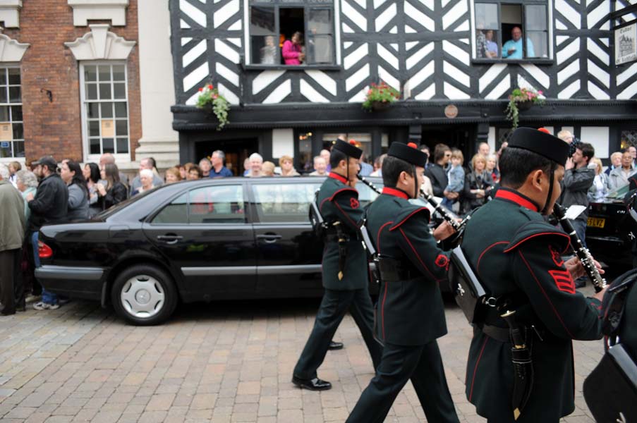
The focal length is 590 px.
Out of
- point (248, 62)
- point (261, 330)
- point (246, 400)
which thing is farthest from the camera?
point (248, 62)

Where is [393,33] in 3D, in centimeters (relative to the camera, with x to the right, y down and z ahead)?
(161, -383, 1262)

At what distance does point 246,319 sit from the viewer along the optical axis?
6.97 m

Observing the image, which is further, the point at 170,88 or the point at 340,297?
the point at 170,88

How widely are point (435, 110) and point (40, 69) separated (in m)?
8.94

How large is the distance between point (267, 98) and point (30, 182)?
5.30 meters

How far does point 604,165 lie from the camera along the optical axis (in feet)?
44.2

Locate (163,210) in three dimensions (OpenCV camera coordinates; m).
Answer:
(-1.81, -0.01, 6.87)

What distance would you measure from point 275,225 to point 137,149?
748 cm

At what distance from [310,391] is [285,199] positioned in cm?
279

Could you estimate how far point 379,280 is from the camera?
150 inches

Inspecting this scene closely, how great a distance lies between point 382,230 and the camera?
3492 millimetres

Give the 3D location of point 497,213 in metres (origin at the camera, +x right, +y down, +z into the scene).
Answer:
(0.75, 0.01, 2.45)

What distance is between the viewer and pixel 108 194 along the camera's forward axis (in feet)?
29.2

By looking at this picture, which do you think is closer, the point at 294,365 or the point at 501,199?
the point at 501,199

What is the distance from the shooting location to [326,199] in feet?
15.9

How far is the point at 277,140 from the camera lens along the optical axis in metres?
12.6

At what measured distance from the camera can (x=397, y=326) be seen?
11.3 feet

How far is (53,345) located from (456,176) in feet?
20.2

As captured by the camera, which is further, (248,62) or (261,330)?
(248,62)

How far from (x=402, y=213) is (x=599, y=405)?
1740 mm

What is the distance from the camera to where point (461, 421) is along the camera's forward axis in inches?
161

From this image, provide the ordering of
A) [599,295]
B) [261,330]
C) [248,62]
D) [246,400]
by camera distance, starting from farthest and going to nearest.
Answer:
[248,62], [261,330], [246,400], [599,295]
